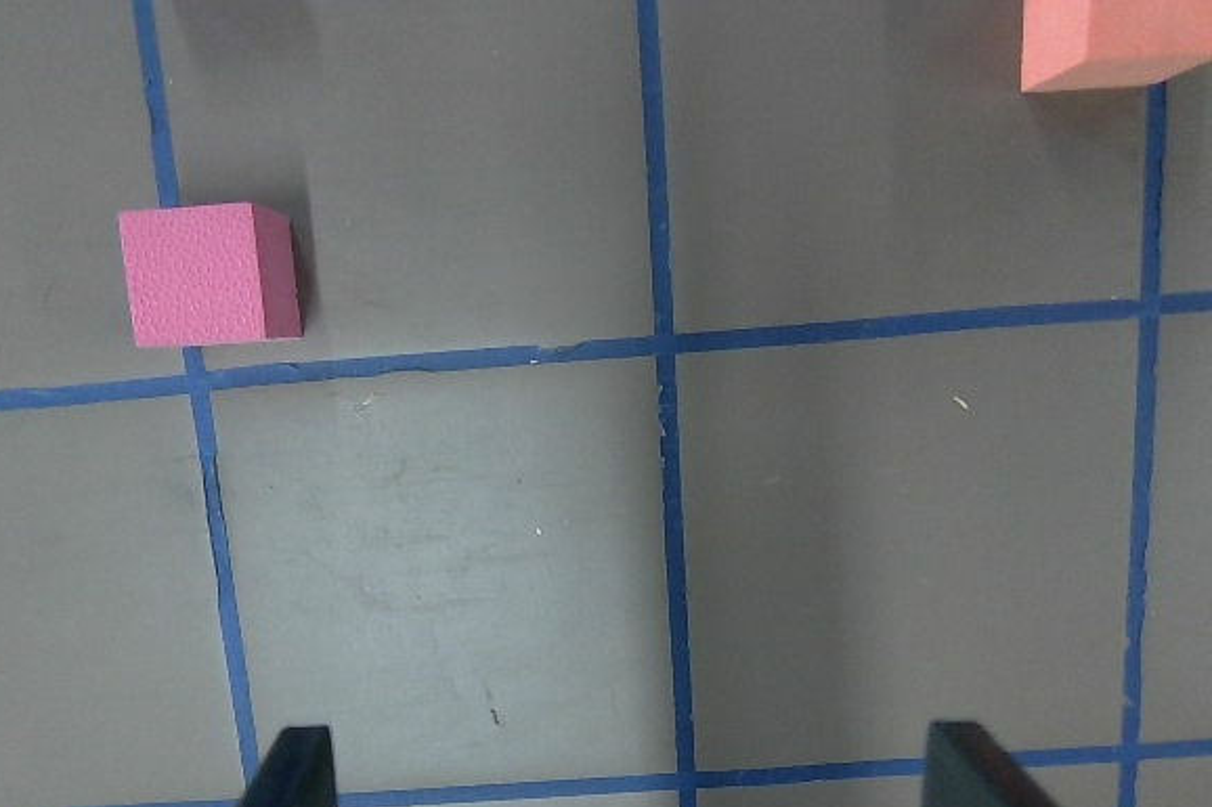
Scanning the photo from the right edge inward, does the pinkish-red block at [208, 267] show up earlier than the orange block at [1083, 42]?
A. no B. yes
A
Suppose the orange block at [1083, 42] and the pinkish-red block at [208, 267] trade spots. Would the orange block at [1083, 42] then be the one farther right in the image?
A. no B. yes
A
